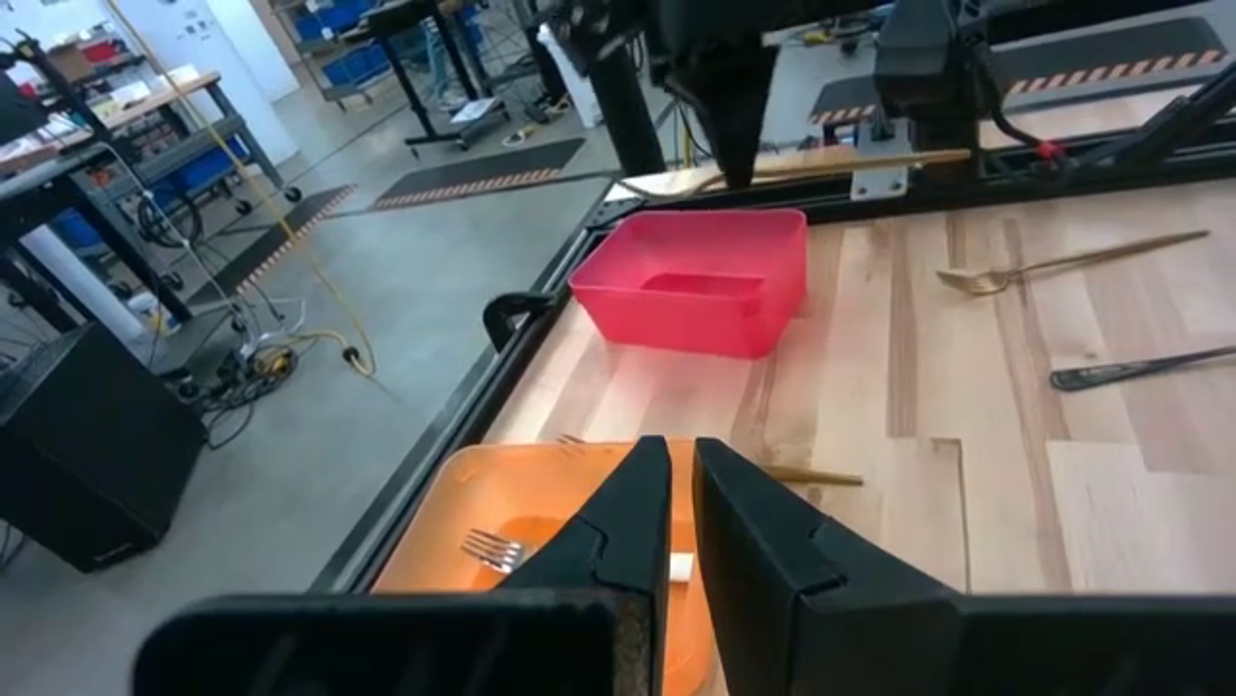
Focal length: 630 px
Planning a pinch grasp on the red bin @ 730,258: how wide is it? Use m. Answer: Approx. 0.20 metres.
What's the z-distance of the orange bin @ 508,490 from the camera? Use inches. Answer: Approx. 17 inches.
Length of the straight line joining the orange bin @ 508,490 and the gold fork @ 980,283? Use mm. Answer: Approx. 391 millimetres.
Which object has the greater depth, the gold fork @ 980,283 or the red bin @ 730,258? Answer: The red bin.
